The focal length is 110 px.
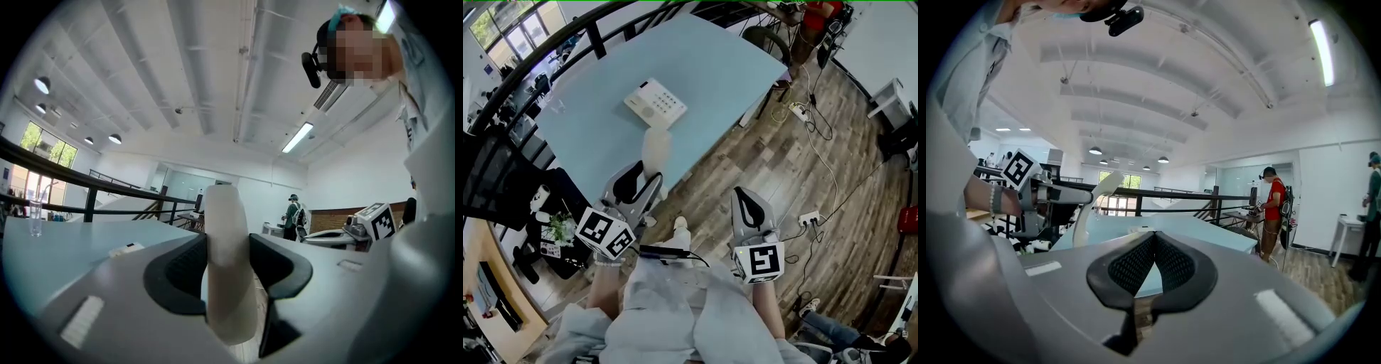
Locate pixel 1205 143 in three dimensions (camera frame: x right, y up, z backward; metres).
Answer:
(2.091, 1.470, -4.051)

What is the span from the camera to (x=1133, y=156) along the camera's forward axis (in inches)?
260.16

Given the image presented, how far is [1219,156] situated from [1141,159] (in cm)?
464.1

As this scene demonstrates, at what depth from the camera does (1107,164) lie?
6.399 metres

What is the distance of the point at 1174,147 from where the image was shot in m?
5.963

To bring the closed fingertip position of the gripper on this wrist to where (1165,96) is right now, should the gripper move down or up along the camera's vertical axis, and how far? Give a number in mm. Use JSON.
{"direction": "up", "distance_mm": 2580}

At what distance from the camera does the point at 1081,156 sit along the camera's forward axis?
567.2 centimetres

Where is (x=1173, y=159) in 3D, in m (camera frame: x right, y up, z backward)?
(1.065, 1.171, -6.090)

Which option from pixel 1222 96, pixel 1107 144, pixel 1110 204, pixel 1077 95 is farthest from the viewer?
pixel 1110 204

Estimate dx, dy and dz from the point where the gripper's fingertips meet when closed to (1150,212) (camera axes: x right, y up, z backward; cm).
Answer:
(-3.4, -33.2, -112.1)

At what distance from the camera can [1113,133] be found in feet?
16.156

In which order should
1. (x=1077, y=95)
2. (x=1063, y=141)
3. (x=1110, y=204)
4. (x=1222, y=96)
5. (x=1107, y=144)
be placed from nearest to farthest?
(x=1222, y=96)
(x=1077, y=95)
(x=1063, y=141)
(x=1107, y=144)
(x=1110, y=204)

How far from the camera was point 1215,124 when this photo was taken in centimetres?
354.8

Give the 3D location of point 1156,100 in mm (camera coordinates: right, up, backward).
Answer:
(48, 2565, -3067)

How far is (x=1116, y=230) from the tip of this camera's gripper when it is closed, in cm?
67.8

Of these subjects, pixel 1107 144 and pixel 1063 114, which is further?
pixel 1107 144

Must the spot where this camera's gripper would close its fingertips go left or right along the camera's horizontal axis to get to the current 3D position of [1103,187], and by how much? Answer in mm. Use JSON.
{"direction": "left", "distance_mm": 99}

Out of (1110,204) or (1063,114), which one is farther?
(1110,204)

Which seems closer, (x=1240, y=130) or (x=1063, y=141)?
(x=1240, y=130)

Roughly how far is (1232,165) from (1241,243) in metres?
4.973

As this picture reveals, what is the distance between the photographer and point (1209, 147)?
3.880m

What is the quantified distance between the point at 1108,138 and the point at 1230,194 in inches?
258.96

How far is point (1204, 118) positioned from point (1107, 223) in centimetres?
429.7

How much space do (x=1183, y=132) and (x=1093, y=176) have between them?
5.571 m

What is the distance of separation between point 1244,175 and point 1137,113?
202.81 inches

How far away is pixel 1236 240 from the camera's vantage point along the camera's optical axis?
600 millimetres

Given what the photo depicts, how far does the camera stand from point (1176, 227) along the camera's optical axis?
86.2cm
